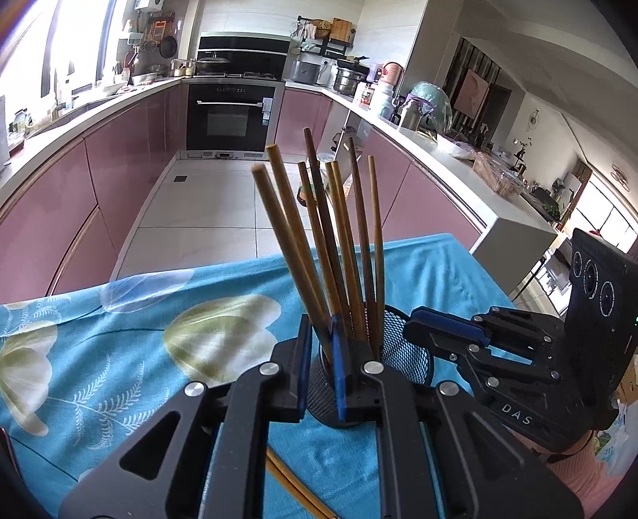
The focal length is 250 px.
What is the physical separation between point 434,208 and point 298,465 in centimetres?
77.1

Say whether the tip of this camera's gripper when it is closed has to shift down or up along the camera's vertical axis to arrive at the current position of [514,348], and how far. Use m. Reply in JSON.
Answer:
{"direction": "down", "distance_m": 0.031}

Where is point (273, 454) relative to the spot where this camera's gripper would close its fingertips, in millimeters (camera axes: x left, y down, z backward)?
(41, 135, -29)

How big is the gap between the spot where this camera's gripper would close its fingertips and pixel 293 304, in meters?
0.158

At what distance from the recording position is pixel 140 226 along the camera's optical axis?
1.217 meters

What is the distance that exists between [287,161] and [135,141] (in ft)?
4.856

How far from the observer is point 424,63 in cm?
115.0

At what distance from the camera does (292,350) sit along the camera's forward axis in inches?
3.64

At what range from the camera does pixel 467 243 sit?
59.7 centimetres

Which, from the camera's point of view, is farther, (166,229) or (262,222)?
(262,222)

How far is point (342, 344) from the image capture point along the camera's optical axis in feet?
0.311

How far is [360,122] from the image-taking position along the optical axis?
1.318 m

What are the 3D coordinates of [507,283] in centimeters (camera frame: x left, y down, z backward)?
(-74.9, 10.0, -77.7)

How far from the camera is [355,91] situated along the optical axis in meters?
1.591

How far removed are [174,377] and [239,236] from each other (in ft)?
4.200

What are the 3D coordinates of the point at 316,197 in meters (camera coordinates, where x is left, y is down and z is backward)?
(0.003, -0.036, -0.143)

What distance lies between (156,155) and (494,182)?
1.967 m

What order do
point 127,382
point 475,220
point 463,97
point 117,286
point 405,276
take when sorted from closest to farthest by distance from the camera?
1. point 127,382
2. point 117,286
3. point 405,276
4. point 475,220
5. point 463,97

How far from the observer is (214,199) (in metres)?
1.590

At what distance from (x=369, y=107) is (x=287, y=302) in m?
1.466

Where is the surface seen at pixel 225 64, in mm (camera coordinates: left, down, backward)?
(852, -1722, -1551)

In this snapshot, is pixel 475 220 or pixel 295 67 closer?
pixel 475 220

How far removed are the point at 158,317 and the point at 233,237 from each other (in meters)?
1.217

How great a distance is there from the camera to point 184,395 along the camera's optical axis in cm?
6.1

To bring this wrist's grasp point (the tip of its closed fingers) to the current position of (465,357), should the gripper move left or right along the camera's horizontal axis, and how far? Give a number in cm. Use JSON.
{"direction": "right", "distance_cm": 8.5}

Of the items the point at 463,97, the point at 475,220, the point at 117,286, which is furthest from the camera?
the point at 463,97

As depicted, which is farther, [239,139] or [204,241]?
[239,139]
